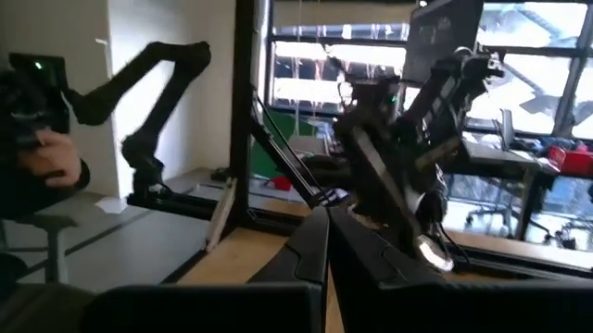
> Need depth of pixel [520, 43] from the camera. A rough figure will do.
293 centimeters
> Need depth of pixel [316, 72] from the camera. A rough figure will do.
332 centimeters
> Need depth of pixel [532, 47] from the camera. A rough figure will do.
292 centimeters
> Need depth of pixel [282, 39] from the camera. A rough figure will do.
338 centimeters
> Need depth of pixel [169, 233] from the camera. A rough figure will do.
61 centimeters
